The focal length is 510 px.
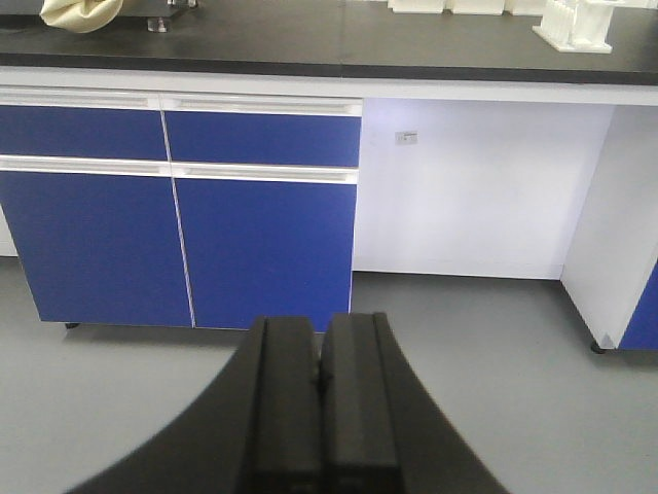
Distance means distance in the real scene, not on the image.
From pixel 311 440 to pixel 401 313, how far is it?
138.9 centimetres

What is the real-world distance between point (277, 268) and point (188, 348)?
35.7 centimetres

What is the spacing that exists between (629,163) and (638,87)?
1.155 feet

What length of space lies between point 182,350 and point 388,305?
1.900ft

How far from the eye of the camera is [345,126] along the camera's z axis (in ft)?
3.25

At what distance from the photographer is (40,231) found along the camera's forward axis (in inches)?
45.22

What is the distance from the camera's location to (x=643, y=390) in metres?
1.22

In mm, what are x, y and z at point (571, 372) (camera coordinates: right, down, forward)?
(625, 362, 1259)

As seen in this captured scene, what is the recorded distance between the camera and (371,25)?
120.8 centimetres

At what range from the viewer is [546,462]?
1.05m

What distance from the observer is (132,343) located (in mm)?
1330

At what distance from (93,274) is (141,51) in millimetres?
544

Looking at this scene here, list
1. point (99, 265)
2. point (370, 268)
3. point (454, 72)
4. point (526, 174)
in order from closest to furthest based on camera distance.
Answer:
point (454, 72)
point (99, 265)
point (526, 174)
point (370, 268)

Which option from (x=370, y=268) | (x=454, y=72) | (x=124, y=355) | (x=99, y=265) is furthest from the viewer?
(x=370, y=268)

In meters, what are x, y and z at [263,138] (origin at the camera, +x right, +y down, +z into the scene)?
(-0.107, -0.173, 1.012)

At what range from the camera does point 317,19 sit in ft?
4.12

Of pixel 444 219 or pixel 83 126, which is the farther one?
pixel 444 219

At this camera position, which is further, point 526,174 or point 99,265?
point 526,174

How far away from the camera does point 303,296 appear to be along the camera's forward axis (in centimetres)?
121.0

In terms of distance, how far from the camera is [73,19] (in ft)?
3.21

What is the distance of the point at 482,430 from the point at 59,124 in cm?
109.5

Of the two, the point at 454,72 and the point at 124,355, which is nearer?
the point at 454,72

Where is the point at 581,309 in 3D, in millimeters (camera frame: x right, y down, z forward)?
(709, 226, 1371)
